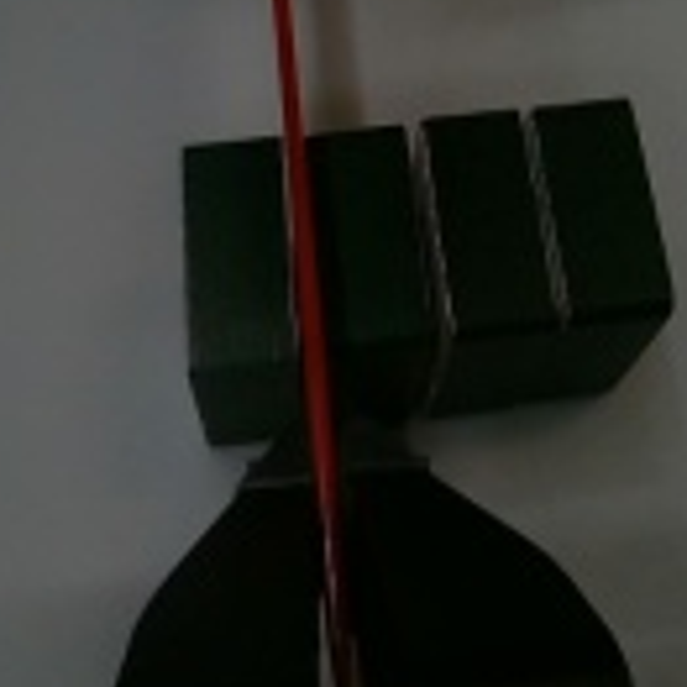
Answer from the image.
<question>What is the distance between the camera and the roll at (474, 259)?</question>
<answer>6.2in</answer>
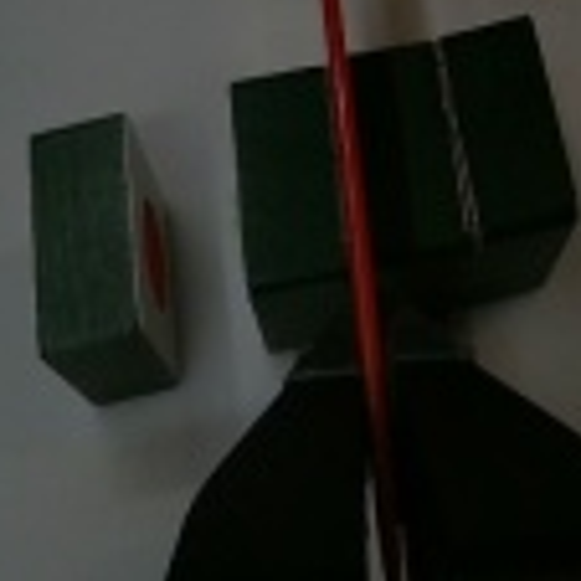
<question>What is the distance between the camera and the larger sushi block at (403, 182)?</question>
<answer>6.3in</answer>
